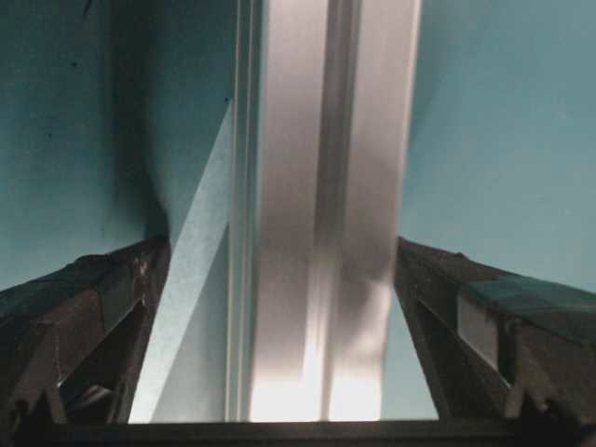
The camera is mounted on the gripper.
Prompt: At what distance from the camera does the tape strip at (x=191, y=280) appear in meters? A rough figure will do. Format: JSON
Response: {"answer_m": 0.18}

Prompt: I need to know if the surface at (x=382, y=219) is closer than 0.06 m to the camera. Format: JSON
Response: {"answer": false}

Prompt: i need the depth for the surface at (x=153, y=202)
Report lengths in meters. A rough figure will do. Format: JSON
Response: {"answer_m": 0.17}

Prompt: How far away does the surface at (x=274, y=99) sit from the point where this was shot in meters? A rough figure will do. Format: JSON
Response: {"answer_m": 0.11}

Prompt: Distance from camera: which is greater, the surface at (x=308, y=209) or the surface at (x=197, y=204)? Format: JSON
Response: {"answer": "surface at (x=197, y=204)"}

